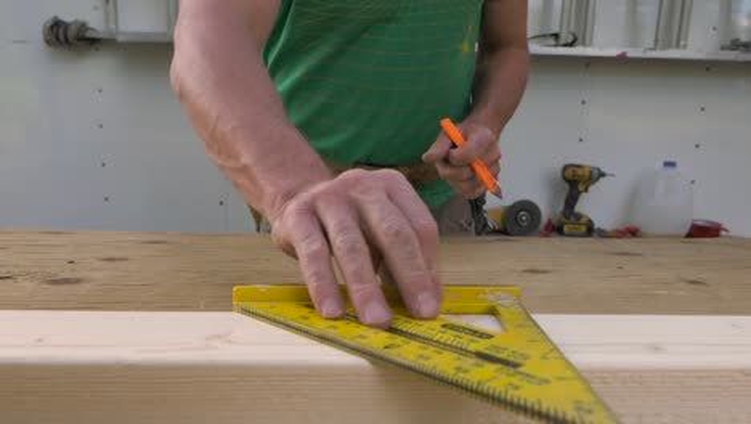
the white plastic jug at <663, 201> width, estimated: 0.18 m
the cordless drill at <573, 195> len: 0.20 m
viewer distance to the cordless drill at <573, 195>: 2.53 m
